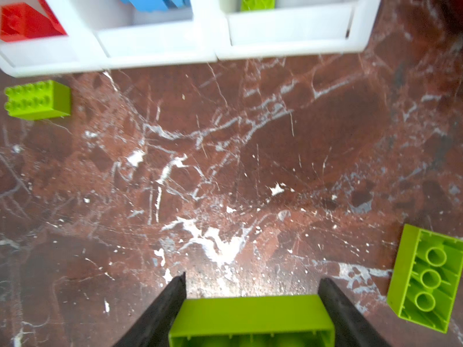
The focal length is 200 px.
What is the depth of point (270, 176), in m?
0.189
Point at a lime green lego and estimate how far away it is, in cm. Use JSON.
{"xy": [431, 253], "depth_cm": 14.8}
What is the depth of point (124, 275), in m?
0.215
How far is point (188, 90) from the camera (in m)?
0.207
